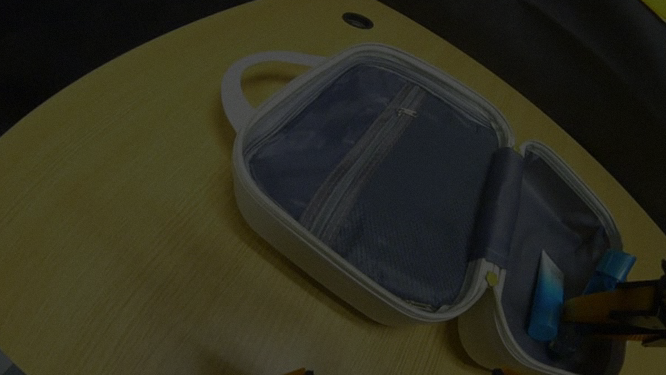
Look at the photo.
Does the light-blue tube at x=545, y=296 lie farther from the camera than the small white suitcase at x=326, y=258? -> yes
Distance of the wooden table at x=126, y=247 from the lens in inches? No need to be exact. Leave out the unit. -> 9
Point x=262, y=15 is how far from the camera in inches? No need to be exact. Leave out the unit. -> 17
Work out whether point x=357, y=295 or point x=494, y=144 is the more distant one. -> point x=494, y=144
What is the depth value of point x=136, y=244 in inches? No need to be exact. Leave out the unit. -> 9
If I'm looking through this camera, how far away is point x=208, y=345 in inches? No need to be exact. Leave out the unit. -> 8
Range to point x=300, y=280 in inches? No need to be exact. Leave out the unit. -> 10
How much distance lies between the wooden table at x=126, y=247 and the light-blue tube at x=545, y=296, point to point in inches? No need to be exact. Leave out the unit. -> 15
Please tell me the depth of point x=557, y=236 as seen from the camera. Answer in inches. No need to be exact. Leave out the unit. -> 15
